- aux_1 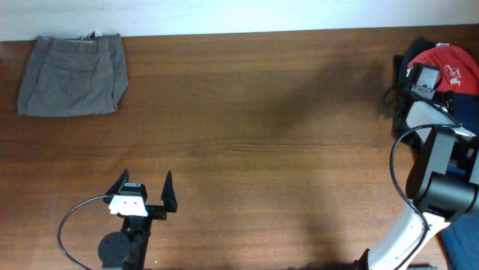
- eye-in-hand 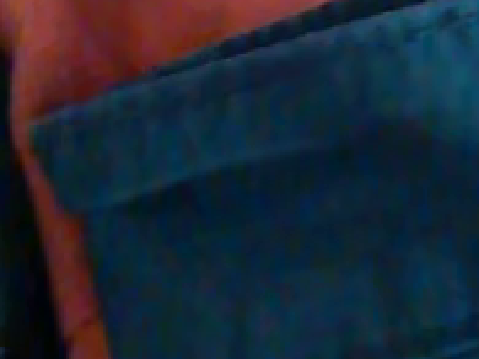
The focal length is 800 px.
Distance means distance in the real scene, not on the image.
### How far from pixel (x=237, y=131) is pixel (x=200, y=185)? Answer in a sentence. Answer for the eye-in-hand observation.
The distance is about 0.8 centimetres.

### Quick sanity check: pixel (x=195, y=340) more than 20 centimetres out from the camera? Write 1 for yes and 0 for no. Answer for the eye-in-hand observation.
0

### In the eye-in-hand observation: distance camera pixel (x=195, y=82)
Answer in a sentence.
It's roughly 8.9 centimetres from the lens.

